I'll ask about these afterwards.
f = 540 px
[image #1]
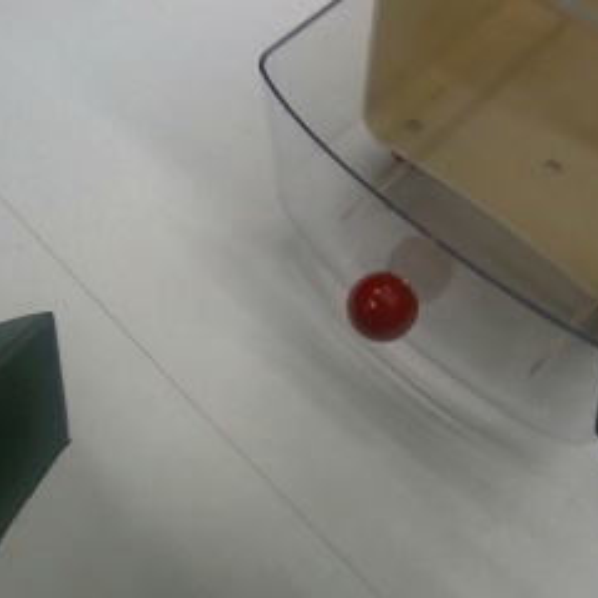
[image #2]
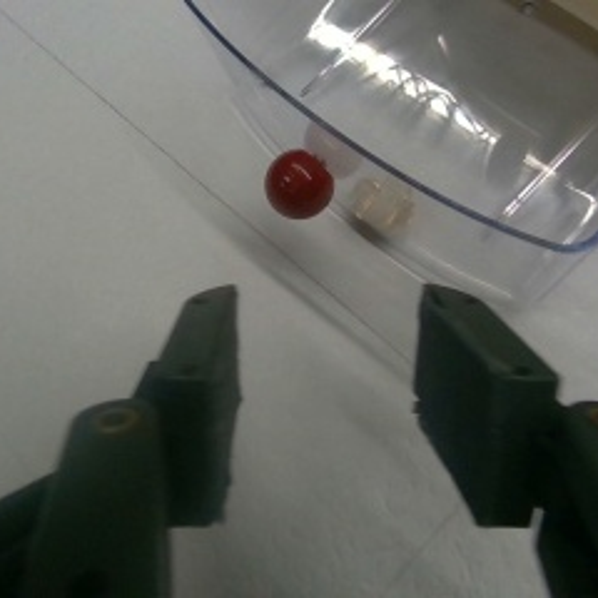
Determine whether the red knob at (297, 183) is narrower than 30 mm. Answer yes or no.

Yes

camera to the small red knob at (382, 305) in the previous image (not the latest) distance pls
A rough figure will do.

131 mm

